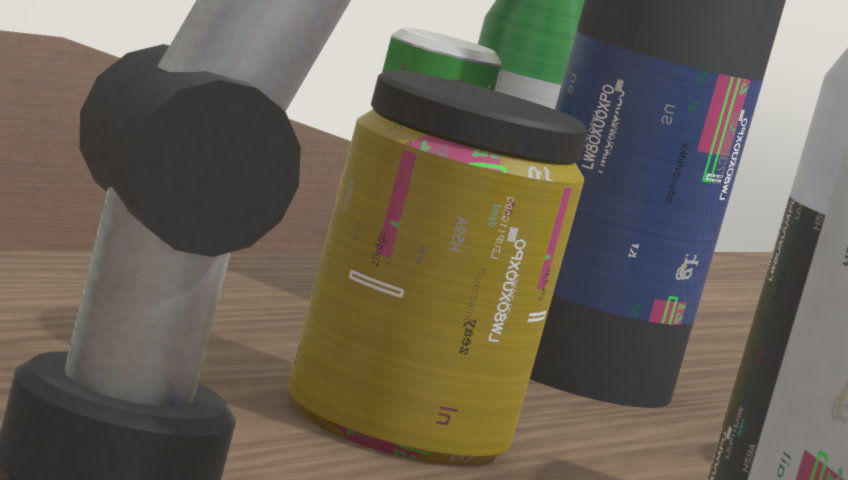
Which is nearer to us in this shot, the jar at pixel [438, 269] or the spot at pixel [82, 426]? Answer: the spot at pixel [82, 426]
Which is nearer to us in this shot, the spot at pixel [480, 415] or the spot at pixel [398, 49]? Answer: the spot at pixel [480, 415]
Which is nearer to us in this shot, the spot at pixel [79, 357] or the spot at pixel [4, 380]? Answer: the spot at pixel [79, 357]
Which is nearer to us in this shot, the spot at pixel [515, 24] or the spot at pixel [710, 53]? Answer: the spot at pixel [710, 53]
Roughly how far is the spot at pixel [480, 415] from the jar at pixel [438, 269] in the actual scene? No need to be exact. Answer: 60 mm
